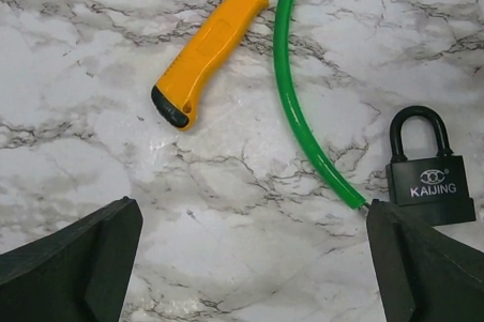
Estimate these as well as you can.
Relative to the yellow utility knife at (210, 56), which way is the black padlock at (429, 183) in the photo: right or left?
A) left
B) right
B
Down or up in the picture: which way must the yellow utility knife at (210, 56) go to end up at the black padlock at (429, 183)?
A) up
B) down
B
